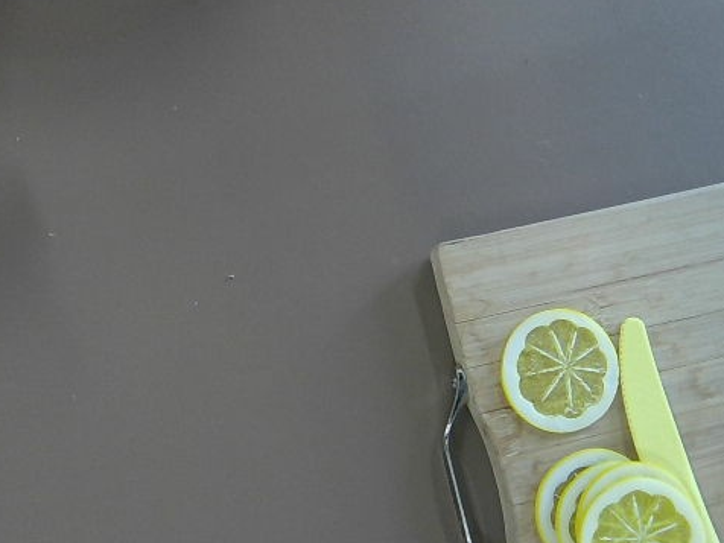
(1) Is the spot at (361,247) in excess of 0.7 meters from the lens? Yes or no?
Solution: No
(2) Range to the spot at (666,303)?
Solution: 0.361 meters
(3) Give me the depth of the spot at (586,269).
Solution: 0.359 meters
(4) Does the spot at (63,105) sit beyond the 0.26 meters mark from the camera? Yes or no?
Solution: Yes
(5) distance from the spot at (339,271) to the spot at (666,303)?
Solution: 0.164 meters
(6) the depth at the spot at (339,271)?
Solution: 0.360 meters
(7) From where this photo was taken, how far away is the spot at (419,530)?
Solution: 0.340 meters
